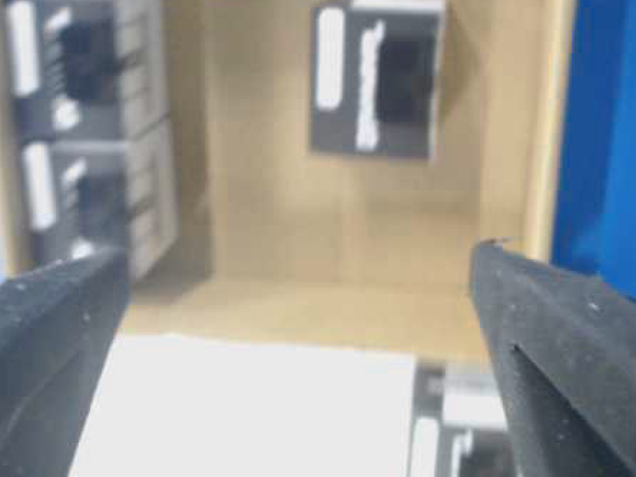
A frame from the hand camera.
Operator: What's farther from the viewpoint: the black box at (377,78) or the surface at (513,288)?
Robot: the black box at (377,78)
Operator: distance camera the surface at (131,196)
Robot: about 383 mm
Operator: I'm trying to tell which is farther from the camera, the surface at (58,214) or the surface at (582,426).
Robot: the surface at (58,214)
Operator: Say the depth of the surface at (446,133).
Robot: about 407 mm
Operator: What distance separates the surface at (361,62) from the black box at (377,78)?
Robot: about 8 mm
